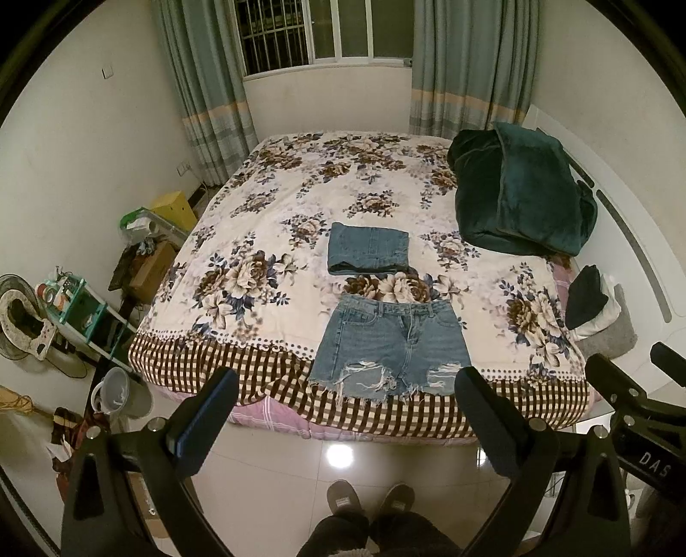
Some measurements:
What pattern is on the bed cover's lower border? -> Brown and cream checks
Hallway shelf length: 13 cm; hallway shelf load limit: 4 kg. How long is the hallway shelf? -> The hallway shelf is 13 cm long.
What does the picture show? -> A bedroom seen from above, with denim clothing laid on a large bed, a dark green blanket near the headboard, and black gripper arms in the foreground.
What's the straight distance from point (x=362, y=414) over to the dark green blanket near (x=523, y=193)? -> I get 102.0 cm.
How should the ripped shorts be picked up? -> Grip them by the waistband so the frayed, torn parts don't snag.
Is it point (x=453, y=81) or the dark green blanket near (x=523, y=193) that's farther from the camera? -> The more distant is point (x=453, y=81).
